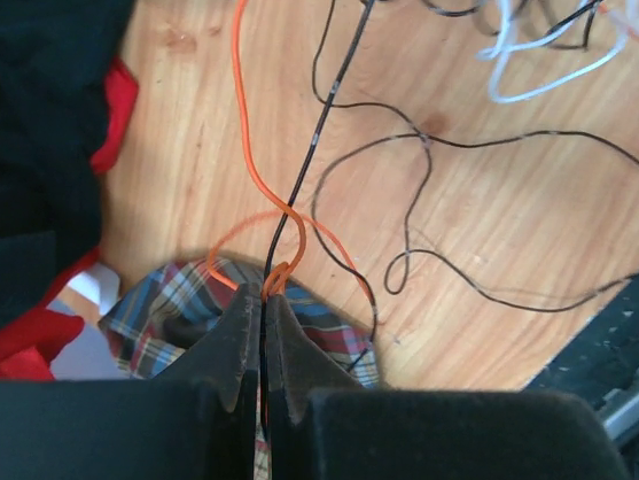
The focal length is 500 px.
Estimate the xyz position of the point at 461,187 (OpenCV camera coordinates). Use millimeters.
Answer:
(73, -27, 265)

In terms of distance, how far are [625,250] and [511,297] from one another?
5.9 cm

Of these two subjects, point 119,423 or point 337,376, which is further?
point 337,376

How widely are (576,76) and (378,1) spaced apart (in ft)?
0.32

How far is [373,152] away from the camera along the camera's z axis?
279 millimetres

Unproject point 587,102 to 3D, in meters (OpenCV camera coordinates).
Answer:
(0.115, -0.059, 0.225)

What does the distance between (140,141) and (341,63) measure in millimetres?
172

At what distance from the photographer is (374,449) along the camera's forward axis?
0.106ft

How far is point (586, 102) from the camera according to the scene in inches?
8.88

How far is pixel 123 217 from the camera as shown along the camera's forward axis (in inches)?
15.83

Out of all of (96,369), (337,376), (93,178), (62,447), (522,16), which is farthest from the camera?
(96,369)

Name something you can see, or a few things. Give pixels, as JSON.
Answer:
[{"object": "black strand", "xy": [334, 91]}]

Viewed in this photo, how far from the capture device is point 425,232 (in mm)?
286

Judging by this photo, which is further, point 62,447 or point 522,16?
point 522,16

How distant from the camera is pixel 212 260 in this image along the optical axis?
1.165 feet

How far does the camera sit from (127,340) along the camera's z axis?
0.38m

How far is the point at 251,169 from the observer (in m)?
0.32

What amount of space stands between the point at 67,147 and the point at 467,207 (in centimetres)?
28.4
